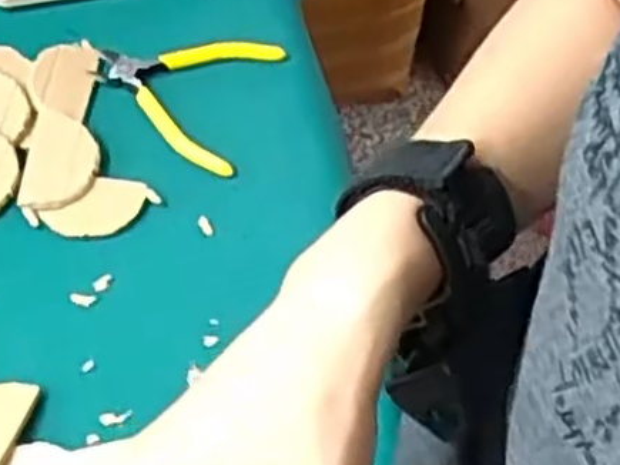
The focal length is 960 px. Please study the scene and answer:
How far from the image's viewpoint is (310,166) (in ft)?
2.00

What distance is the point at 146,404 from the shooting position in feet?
1.72

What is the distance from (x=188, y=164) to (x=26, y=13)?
177 mm

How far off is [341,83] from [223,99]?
0.81m

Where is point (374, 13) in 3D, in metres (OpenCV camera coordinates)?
(0.088, -0.306, 1.340)

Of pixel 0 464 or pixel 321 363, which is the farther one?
pixel 0 464

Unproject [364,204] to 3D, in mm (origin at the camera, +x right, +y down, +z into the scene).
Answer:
(18, -9, 324)

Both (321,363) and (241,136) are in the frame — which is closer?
(321,363)

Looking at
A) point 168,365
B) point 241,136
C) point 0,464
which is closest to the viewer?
point 0,464

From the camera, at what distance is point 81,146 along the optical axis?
58.9 centimetres

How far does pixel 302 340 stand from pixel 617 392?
97 mm

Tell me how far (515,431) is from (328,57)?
1.12m

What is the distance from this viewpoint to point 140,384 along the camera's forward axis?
1.736ft

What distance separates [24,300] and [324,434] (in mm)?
322

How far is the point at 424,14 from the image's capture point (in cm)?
139.0

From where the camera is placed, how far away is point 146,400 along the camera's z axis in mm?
525

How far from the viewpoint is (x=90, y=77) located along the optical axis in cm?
62.0

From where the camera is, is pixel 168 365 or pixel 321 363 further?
pixel 168 365

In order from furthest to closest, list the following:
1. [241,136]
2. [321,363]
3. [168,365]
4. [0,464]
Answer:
[241,136], [168,365], [0,464], [321,363]

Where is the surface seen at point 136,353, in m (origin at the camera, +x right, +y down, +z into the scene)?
(-0.099, 0.068, 0.538)

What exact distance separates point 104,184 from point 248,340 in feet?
0.97

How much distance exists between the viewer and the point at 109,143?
0.60 m

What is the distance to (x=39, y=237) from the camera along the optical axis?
56.4cm
